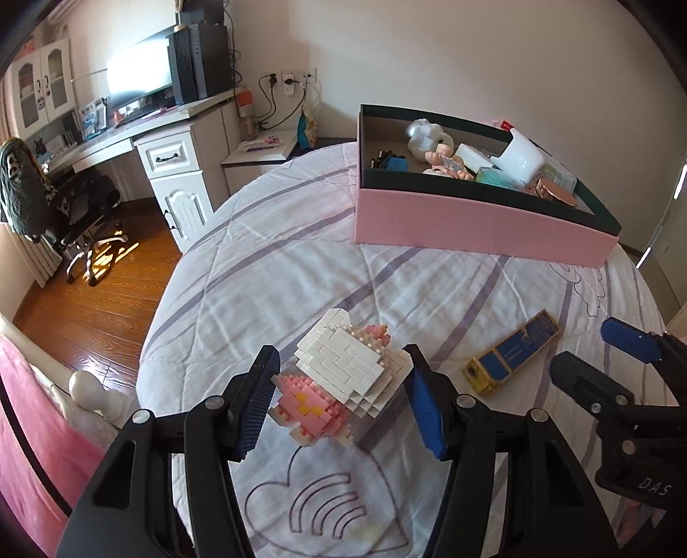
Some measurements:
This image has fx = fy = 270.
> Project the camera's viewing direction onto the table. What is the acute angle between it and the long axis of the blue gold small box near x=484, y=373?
65°.
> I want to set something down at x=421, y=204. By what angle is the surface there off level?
88°.
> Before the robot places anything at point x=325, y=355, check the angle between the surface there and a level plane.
16°.
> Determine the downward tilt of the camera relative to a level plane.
48°.
